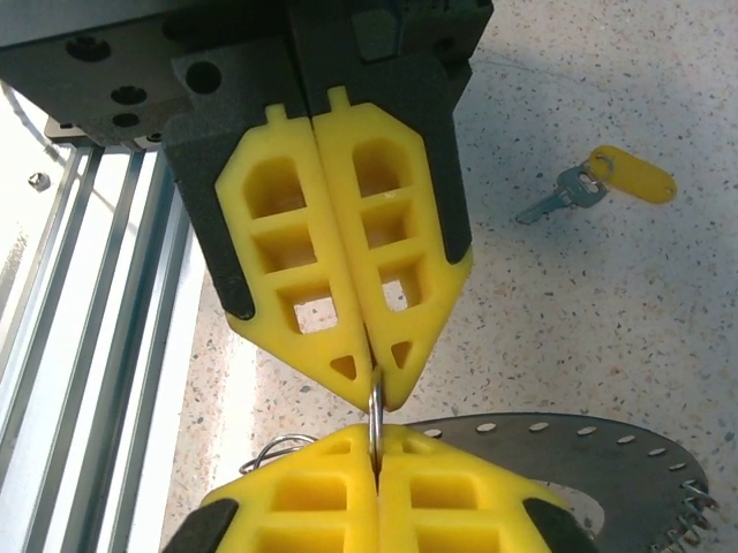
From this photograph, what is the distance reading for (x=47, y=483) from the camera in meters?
0.216

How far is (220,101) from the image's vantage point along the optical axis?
82 mm

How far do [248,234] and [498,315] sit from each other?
17.0 cm

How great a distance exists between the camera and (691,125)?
0.263m

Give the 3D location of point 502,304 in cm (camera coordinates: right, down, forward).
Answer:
(6.7, 1.2, 23.0)

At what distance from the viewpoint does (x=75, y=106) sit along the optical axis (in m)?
0.090

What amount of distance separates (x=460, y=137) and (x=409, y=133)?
0.665ft

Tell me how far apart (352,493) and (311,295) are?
4.0 cm

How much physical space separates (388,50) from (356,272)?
42 millimetres

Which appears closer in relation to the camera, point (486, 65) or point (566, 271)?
point (566, 271)

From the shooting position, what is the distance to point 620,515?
176mm

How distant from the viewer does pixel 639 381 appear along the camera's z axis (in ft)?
0.687

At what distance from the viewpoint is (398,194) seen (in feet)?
0.288

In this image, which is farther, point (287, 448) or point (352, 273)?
point (287, 448)

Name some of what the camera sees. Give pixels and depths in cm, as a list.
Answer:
- key [577,188]: 25.2 cm

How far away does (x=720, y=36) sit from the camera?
0.941 ft

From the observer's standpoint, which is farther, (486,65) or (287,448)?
(486,65)

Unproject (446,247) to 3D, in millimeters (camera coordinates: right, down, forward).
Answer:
(15, -7, 92)
